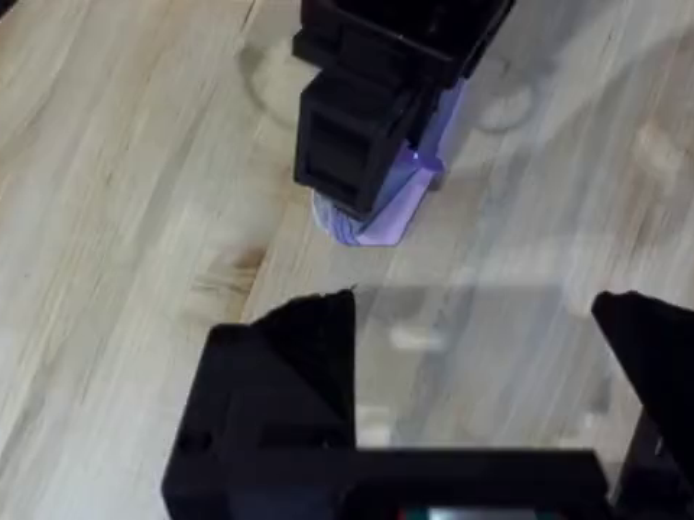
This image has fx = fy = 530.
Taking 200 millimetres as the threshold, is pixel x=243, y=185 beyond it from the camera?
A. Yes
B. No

A

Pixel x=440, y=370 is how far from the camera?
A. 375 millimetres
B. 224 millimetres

A

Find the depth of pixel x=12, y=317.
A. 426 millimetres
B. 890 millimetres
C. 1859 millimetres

A

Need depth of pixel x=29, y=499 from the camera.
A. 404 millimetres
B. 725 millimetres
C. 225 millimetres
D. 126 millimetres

A

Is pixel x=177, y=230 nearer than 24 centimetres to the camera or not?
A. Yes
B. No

B

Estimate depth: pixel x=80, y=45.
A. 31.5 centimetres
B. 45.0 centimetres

B

